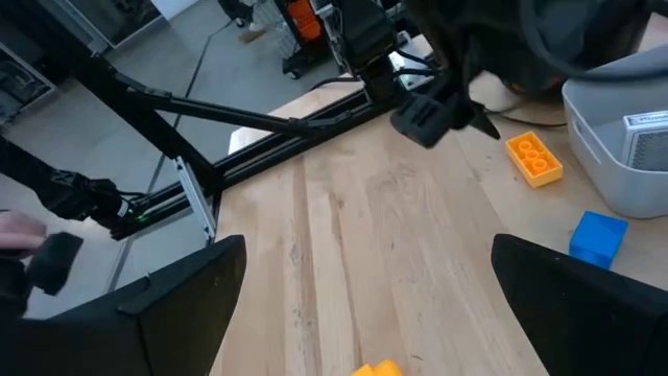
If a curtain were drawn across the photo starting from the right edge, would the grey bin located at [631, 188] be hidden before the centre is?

Yes.

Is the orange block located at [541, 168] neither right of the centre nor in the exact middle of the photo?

No.

